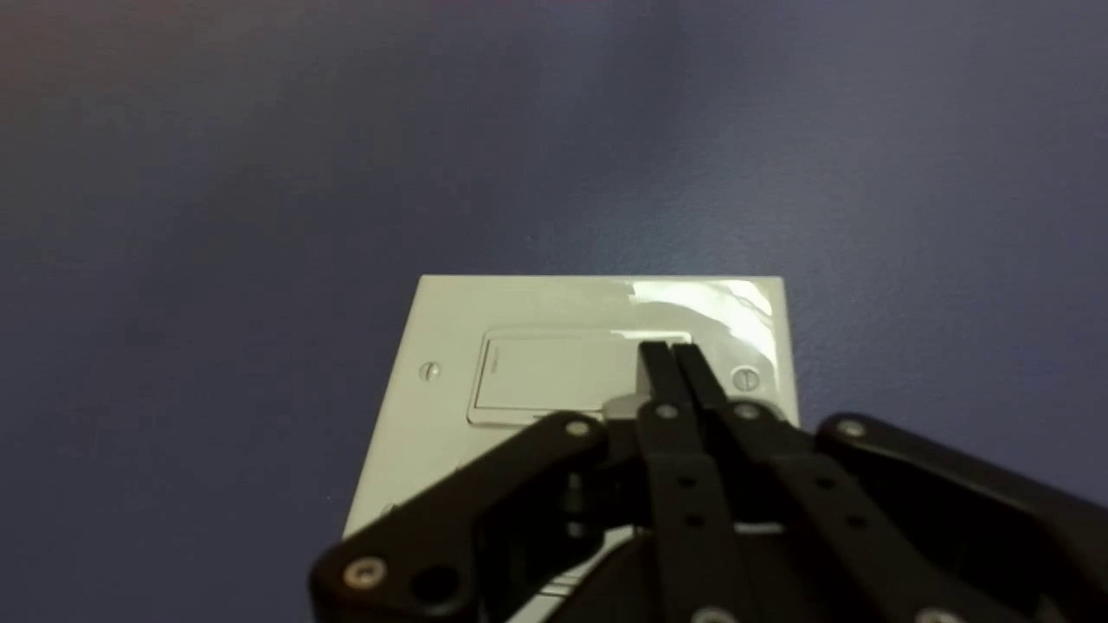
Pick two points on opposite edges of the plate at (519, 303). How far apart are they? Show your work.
True span ≈ 12.9 cm
Edge pixels: (380, 406), (785, 307)
Span in the image = √((785 - 380)² + (406 - 307)²) = 417 px
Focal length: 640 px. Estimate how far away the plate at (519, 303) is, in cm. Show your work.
Distance = focal length × true span / span in the image = 640 × 12.9 / 417 = 19.8 cm
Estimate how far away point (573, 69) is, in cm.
29.3
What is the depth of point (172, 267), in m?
0.255
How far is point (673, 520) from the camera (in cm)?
8.8
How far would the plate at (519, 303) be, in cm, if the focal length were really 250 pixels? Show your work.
Distance = focal length × true span / span in the image = 250 × 12.9 / 417 = 7.7 cm
